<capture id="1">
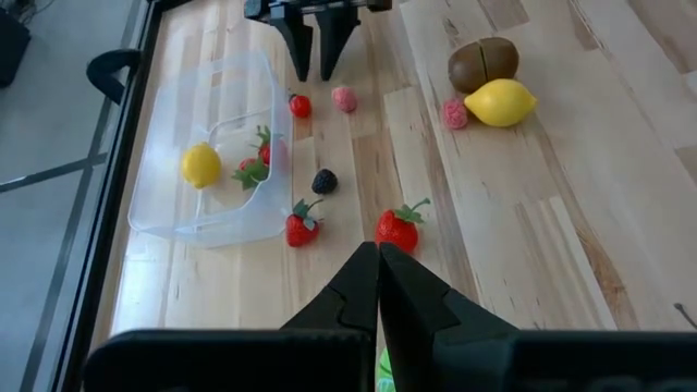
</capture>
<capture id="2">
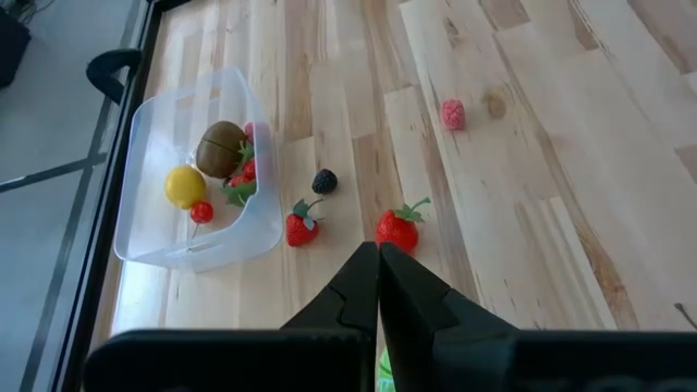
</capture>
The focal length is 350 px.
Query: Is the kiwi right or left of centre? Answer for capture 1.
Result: Right
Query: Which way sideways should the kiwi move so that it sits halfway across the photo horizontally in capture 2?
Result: Right
